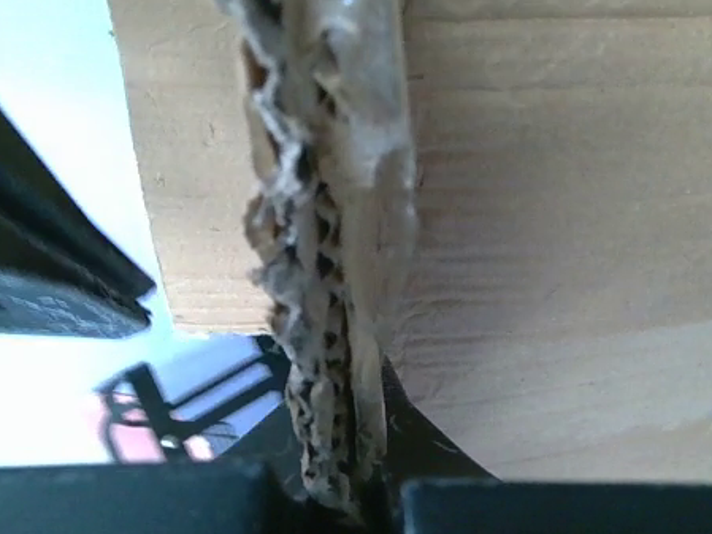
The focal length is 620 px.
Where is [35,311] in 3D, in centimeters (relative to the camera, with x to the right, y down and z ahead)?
(-8.1, 1.1, 15.8)

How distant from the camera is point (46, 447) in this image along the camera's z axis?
50.7 cm

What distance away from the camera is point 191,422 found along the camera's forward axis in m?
0.421

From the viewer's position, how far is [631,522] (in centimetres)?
3.6

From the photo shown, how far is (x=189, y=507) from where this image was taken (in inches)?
1.46

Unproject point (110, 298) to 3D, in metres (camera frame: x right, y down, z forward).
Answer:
(-0.066, 0.009, 0.167)

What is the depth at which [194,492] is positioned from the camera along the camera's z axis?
0.038 metres

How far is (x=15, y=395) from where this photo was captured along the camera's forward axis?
0.639 m

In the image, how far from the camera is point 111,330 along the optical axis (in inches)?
6.68

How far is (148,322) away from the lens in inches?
6.86

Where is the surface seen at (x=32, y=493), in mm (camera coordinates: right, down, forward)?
(-20, 14, 38)

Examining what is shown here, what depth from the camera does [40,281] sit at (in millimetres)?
148
